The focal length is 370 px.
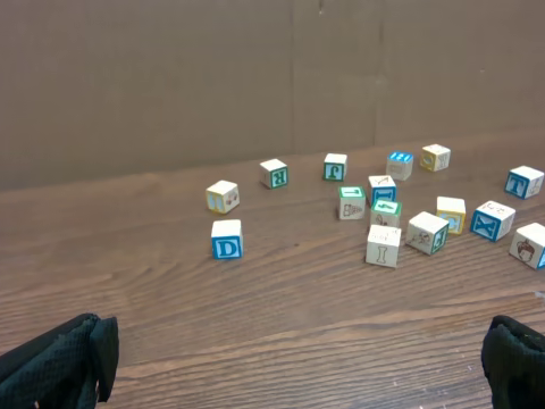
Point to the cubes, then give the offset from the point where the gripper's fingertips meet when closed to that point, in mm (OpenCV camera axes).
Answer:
(384, 247), offset (107, 8, 264)

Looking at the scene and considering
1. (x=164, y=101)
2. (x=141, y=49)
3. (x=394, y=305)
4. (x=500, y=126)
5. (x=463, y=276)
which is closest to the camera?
(x=394, y=305)

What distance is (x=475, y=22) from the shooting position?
57.4cm

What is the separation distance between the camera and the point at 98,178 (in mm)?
604

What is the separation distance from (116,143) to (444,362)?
20.86 inches

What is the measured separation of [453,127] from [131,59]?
55.1cm

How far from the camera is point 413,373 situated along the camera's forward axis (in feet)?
0.87

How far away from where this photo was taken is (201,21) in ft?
1.69

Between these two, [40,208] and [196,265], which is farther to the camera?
[40,208]

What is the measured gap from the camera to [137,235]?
453 millimetres

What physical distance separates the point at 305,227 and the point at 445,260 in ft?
0.52

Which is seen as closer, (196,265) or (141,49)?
(196,265)

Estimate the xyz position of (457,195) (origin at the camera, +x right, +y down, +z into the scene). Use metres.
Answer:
(0.246, -0.011, 0.480)

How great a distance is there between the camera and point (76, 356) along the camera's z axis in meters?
0.08

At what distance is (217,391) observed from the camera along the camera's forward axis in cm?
26.4

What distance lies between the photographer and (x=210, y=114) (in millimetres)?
580

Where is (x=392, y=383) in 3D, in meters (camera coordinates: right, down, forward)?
(0.086, 0.128, 0.259)

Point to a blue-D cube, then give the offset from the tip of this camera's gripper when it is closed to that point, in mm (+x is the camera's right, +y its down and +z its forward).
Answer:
(226, 240), offset (-50, 3, 294)

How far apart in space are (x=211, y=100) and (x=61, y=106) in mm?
215
